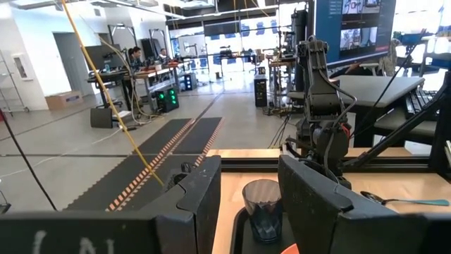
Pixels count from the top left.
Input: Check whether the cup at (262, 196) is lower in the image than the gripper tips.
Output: Yes.
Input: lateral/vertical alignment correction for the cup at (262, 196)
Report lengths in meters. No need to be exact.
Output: 0.07 m to the right and 0.25 m down.
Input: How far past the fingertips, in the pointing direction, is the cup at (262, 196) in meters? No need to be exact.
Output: 0.32 m.
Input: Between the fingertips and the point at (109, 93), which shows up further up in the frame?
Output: The point at (109, 93).
